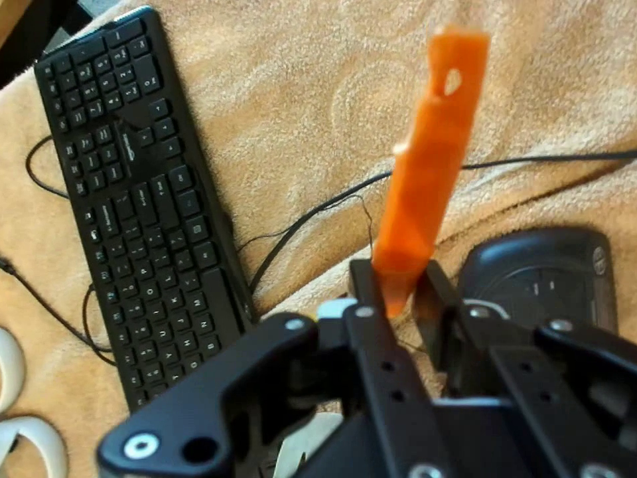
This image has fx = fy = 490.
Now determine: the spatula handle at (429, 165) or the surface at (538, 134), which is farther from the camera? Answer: surface at (538, 134)
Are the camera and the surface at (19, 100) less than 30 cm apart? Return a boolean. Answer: False
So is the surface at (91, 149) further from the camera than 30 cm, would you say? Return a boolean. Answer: True
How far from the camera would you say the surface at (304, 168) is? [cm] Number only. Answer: 41.8
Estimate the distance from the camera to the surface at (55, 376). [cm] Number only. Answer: 47.1
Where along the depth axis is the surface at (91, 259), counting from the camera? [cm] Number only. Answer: 43.6
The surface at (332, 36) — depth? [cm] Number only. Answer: 41.2
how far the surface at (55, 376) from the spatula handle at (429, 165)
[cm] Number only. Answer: 47.4
